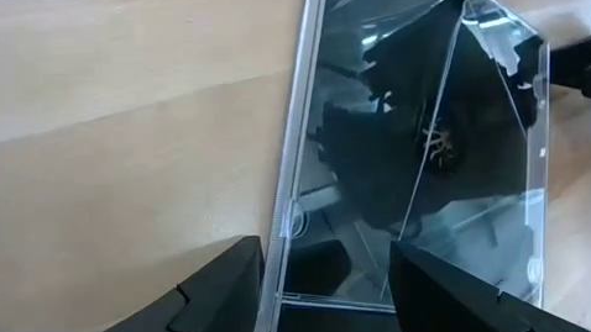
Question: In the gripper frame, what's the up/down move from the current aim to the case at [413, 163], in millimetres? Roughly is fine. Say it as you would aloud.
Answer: Up by fifteen millimetres.

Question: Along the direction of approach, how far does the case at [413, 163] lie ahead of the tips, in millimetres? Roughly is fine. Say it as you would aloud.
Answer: Forty-five millimetres.

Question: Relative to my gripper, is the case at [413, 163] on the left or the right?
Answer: Right.

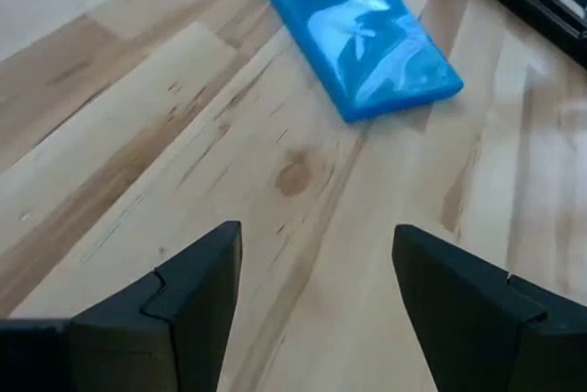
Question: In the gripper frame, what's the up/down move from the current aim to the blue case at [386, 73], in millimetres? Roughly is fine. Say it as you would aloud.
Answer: Up by twenty-four millimetres.

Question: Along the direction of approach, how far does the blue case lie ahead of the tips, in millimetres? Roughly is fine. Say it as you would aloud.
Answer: Two hundred sixteen millimetres.

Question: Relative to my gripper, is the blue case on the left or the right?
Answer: Right.

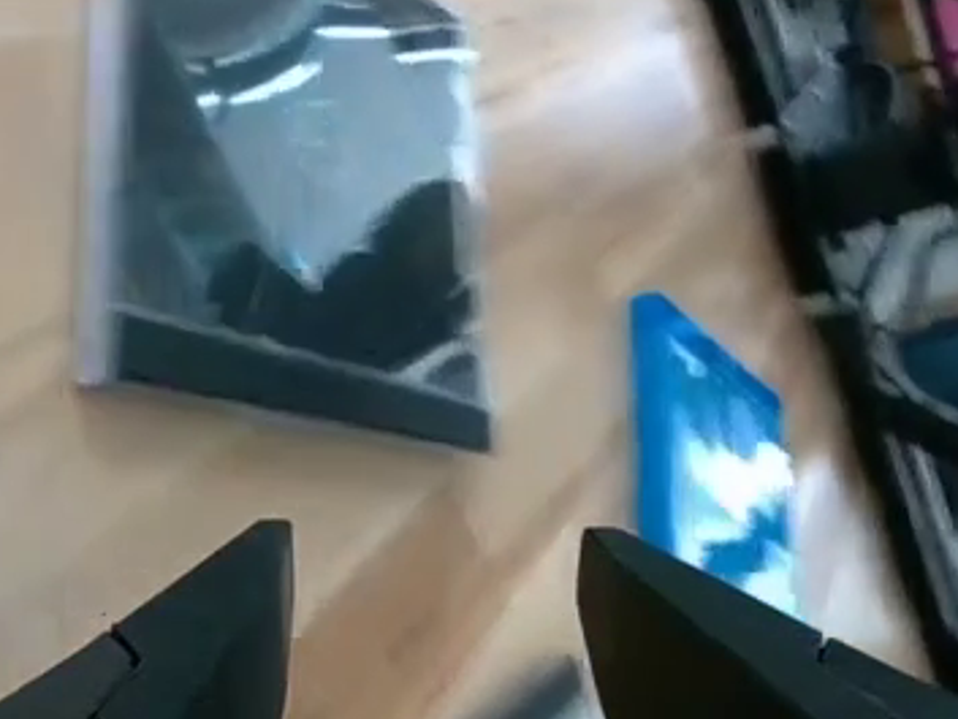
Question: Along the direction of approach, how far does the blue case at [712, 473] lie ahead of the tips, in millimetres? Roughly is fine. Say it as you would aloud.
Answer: Two hundred thirty-nine millimetres.

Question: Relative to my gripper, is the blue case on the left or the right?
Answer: Right.

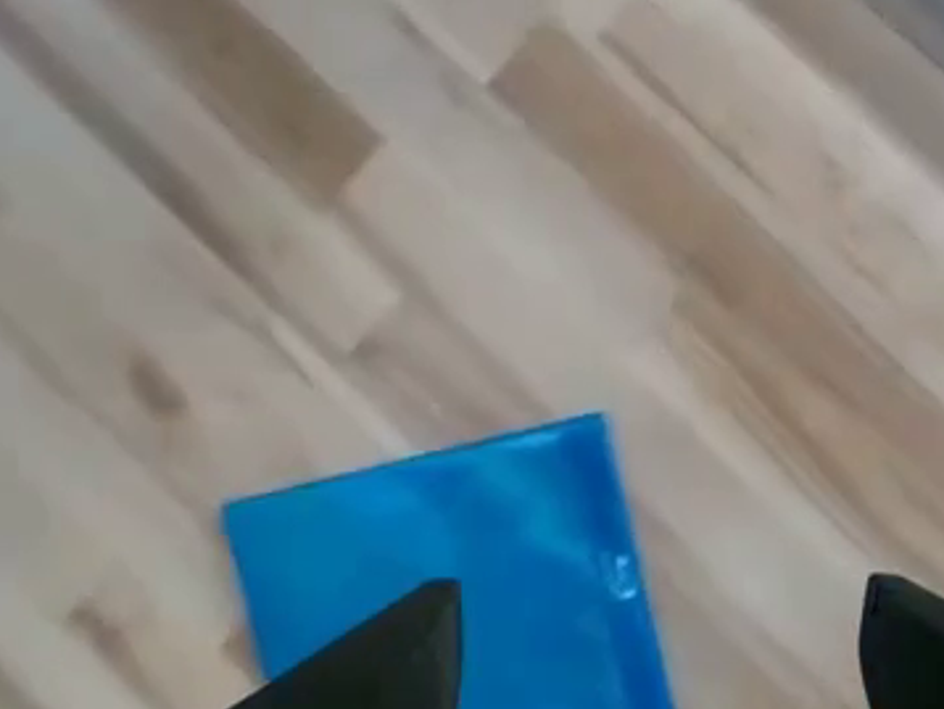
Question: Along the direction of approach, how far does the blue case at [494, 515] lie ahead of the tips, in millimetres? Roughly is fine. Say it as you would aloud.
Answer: Two hundred thirty-one millimetres.

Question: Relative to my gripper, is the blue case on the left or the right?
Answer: Left.

